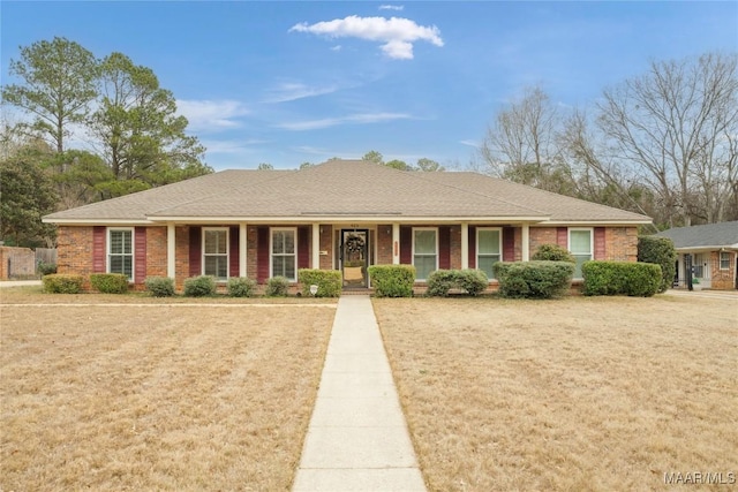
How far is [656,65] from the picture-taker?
35094 mm

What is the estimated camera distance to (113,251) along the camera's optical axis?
1594 cm

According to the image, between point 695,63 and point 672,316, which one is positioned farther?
point 695,63

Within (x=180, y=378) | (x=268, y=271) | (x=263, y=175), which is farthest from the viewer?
(x=263, y=175)

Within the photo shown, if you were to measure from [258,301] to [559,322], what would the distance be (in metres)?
7.97

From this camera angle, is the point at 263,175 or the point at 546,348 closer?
the point at 546,348

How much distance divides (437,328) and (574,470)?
5.54m

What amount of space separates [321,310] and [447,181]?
11.0 m

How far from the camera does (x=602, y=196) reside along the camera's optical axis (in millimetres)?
38312

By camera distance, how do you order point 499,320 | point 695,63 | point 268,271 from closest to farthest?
1. point 499,320
2. point 268,271
3. point 695,63

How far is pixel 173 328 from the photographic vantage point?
28.8 ft

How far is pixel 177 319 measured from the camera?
9875 mm

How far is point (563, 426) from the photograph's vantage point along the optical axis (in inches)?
161

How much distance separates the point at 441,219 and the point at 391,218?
157 cm

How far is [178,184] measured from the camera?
63.9 feet

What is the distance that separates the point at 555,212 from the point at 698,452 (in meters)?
13.7

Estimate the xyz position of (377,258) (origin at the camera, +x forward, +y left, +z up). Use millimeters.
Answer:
(16062, -298, -436)

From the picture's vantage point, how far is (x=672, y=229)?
106ft

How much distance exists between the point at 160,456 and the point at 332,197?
43.2ft

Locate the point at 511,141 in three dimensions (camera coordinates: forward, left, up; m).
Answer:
(38.31, -11.69, 8.61)

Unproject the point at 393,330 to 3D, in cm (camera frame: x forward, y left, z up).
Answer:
(877, -47, -158)

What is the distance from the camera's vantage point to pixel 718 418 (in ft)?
14.2

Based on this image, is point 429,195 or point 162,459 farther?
point 429,195
